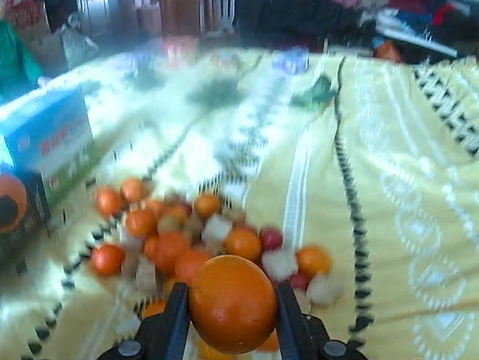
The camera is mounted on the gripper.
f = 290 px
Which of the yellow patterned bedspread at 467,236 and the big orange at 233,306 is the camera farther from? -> the yellow patterned bedspread
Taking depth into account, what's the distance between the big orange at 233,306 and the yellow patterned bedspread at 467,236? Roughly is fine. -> 38 centimetres
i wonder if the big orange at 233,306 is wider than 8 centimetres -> no
